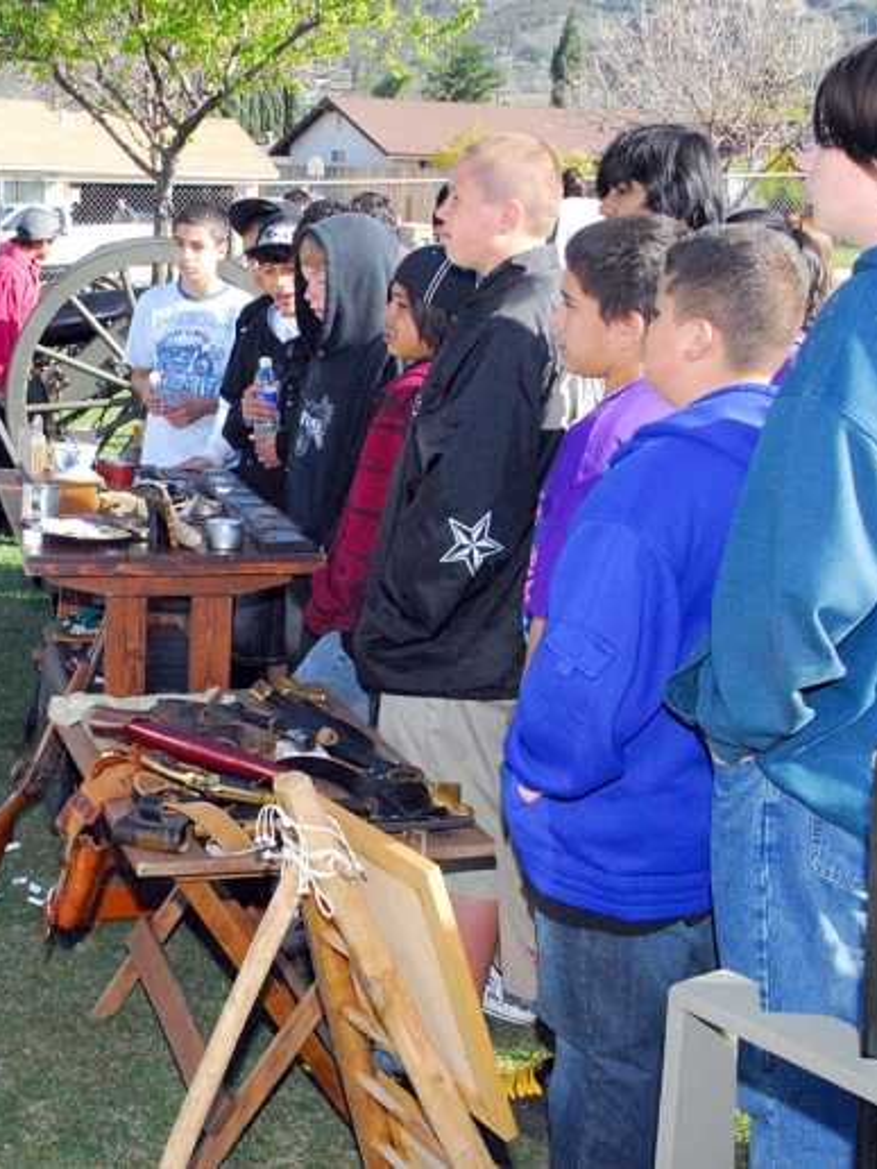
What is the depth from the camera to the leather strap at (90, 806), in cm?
295.7
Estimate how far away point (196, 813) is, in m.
2.706
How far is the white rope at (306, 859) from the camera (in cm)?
245.1
